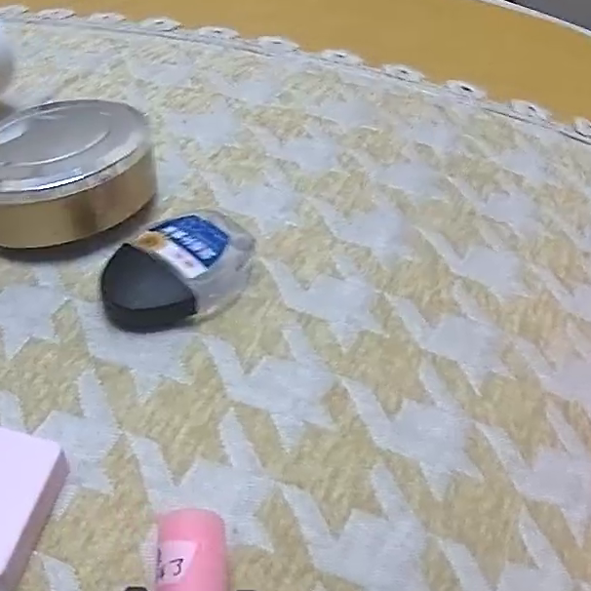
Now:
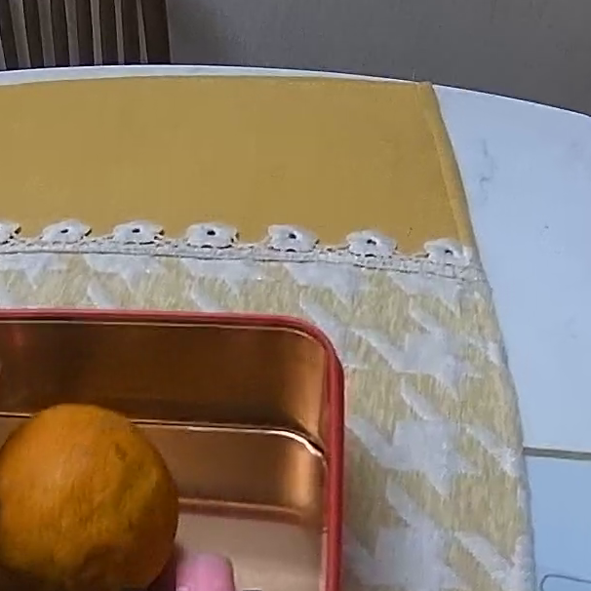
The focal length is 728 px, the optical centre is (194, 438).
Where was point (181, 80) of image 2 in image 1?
out of view
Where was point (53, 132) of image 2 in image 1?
out of view
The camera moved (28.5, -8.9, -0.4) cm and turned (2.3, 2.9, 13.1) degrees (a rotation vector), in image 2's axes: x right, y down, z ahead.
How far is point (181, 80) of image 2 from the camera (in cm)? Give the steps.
Same point in image 1: out of view, so can't triangulate
Depth by eye ≈ 41.6 cm
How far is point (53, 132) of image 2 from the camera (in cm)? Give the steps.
Same point in image 1: out of view, so can't triangulate
Depth by eye ≈ 39.2 cm
